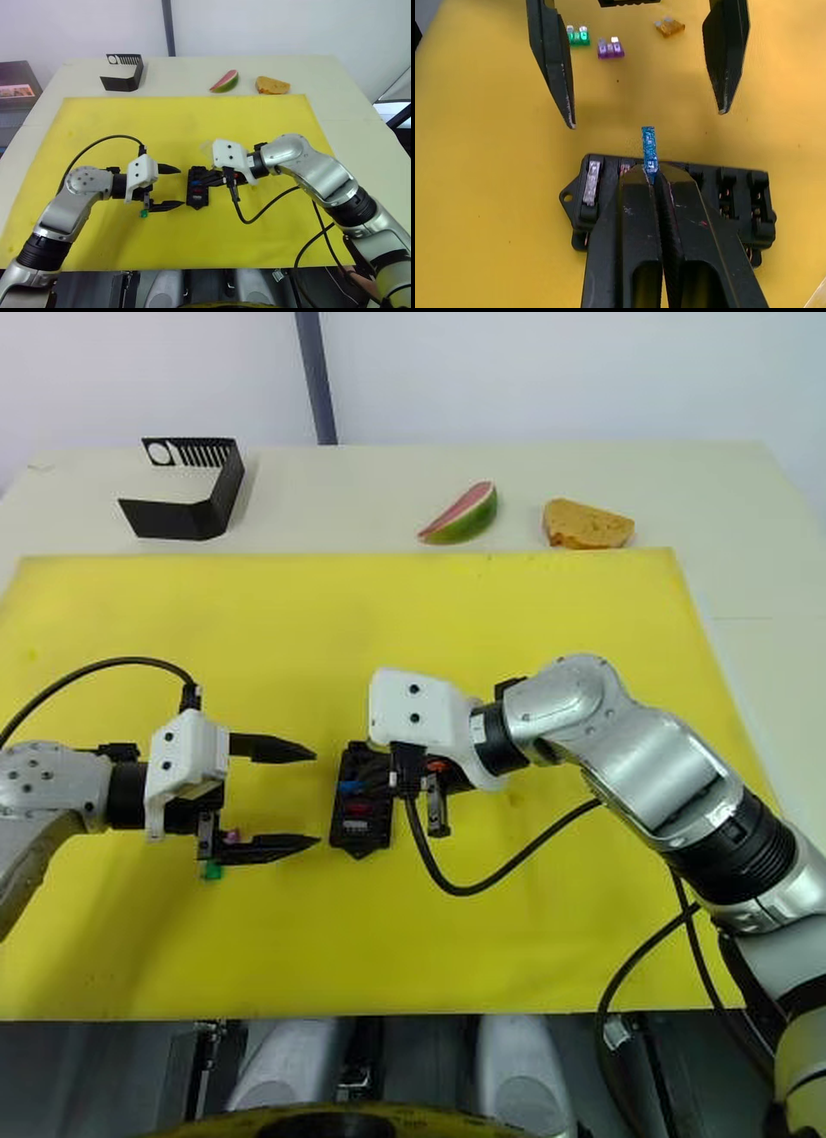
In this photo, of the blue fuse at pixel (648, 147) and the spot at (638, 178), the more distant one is the blue fuse at pixel (648, 147).
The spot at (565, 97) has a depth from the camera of 13 centimetres.
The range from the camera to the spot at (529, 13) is 13 centimetres.
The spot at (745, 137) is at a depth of 18 centimetres.
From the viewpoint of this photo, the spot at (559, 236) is 15 centimetres away.
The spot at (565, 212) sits 15 centimetres from the camera.
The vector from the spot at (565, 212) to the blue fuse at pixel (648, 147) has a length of 7 centimetres.
